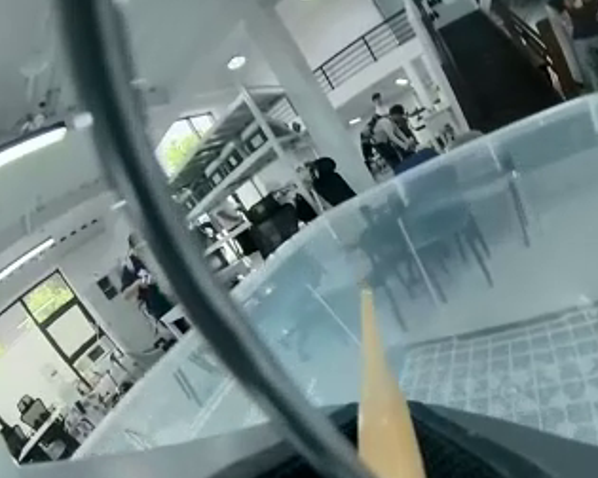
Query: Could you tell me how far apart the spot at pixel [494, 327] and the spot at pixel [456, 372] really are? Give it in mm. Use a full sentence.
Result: The vector from the spot at pixel [494, 327] to the spot at pixel [456, 372] has a length of 103 mm.
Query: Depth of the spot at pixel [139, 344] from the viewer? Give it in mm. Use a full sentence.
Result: The camera is separated from the spot at pixel [139, 344] by 4995 mm.
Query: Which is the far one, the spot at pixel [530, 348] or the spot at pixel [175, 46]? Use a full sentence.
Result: Between the spot at pixel [530, 348] and the spot at pixel [175, 46], the more distant from the lens is the spot at pixel [175, 46].
